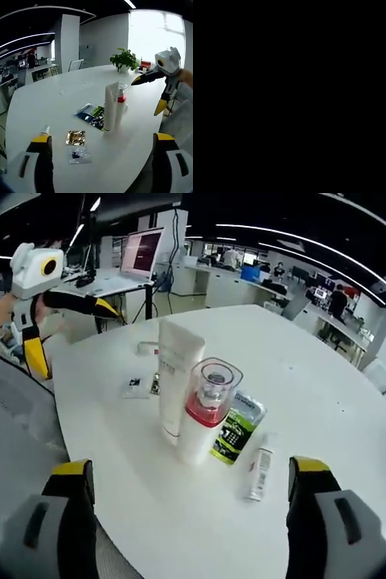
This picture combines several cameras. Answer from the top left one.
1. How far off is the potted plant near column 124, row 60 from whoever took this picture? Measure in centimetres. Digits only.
95.7
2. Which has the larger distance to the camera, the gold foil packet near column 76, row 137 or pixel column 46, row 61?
pixel column 46, row 61
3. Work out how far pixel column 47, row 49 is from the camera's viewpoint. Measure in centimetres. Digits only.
444.8
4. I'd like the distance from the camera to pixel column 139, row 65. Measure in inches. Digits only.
56.1
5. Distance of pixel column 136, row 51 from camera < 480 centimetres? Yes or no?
Yes
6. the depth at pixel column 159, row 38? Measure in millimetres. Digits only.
1406
